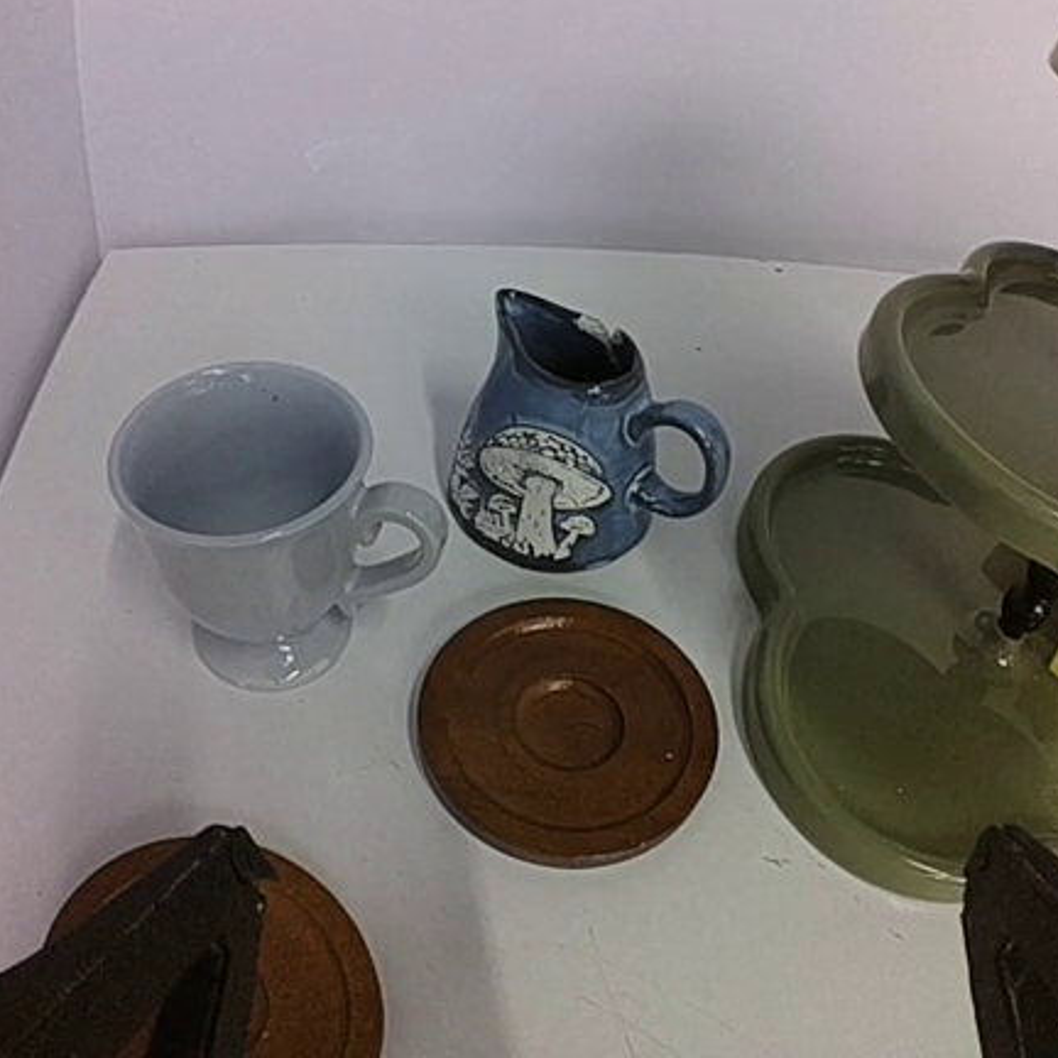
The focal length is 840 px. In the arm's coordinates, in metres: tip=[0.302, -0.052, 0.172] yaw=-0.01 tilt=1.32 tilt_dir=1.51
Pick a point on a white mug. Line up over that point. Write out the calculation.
White mug: at (236, 468)
Spot straight below the gripper: below the picture
Offset right in the picture ≈ -0.123 m
Offset up in the picture ≈ 0.179 m
Picture right, in the arm's axes = (cos(yaw), sin(yaw)) = (cos(-0.01), sin(-0.01)) = (1.000, -0.010)
Picture up, in the arm's axes = (-sin(yaw), cos(yaw)) = (0.010, 1.000)
Move = offset right × picture right + offset up × picture up = -0.123 × (1.000, -0.010) + 0.179 × (0.010, 1.000) = (-0.121, 0.180) m
New position = tip + move = (0.302, -0.052) + (-0.121, 0.180) = (0.181, 0.128) m
Distance to move = √((-0.121)² + 0.180²) = 0.217 m
Lined up before moving (within 0.02 m)? 0.217 ≥ 0.02, so no
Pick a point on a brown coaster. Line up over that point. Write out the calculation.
Brown coaster: at (569, 726)
Spot straight below the gripper: below the picture
Offset right in the picture ≈ 0.012 m
Offset up in the picture ≈ 0.125 m
Picture right, in the arm's axes = (cos(yaw), sin(yaw)) = (cos(-0.01), sin(-0.01)) = (1.000, -0.010)
Picture up, in the arm's axes = (-sin(yaw), cos(yaw)) = (0.010, 1.000)
Move = offset right × picture right + offset up × picture up = 0.012 × (1.000, -0.010) + 0.125 × (0.010, 1.000) = (0.013, 0.125) m
New position = tip + move = (0.302, -0.052) + (0.013, 0.125) = (0.315, 0.073) m
Distance to move = √(0.013² + 0.125²) = 0.126 m
Lined up before moving (within 0.02 m)? 0.126 ≥ 0.02, so no
